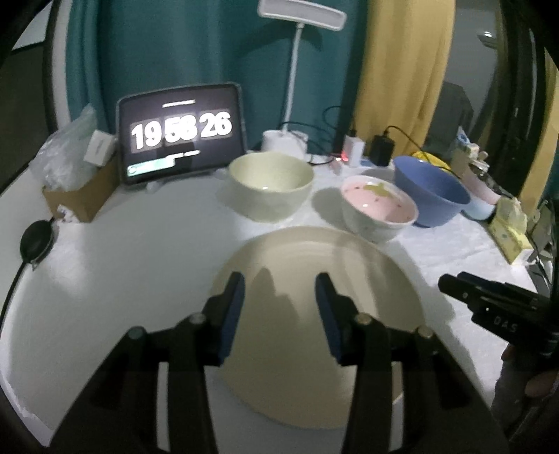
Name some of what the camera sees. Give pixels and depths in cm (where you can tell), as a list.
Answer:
- large cream plate [285, 331]: 17.8 cm
- cream bowl [270, 183]: 34.7 cm
- tablet clock [181, 131]: 33.8 cm
- cardboard box [77, 196]
- black puck [36, 241]
- pink strawberry bowl [379, 211]: 32.5 cm

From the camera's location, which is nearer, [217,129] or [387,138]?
[217,129]

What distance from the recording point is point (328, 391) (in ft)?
0.45

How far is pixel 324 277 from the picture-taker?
11.1 centimetres

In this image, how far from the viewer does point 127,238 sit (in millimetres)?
244

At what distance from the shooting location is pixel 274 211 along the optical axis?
0.894 ft

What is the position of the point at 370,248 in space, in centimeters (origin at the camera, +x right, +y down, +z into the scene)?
(10.2, 2.5, 21.9)

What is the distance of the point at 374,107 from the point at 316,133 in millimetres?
151

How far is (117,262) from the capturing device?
21.3cm

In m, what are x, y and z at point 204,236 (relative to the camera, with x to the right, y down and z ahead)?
(-0.095, 0.015, 0.267)

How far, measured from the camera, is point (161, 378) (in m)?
0.13

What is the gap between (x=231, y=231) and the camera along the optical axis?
11.01 inches

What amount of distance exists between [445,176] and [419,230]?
147mm

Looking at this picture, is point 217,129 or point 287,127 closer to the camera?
point 217,129

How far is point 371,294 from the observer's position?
0.20 metres

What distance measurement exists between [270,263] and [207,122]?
299 millimetres

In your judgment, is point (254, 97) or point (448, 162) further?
point (448, 162)

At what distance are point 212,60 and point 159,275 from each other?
1.390ft
